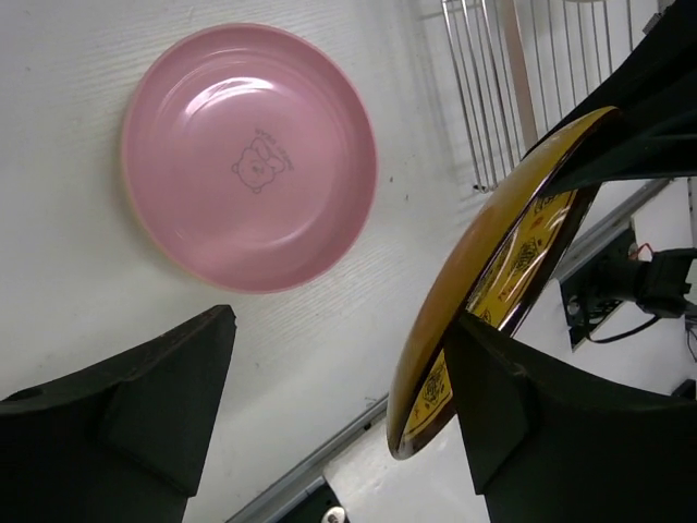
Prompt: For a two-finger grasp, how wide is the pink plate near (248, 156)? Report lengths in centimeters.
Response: Approximately 19.7 cm.

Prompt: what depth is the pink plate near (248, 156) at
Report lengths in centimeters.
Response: Around 33.6 cm.

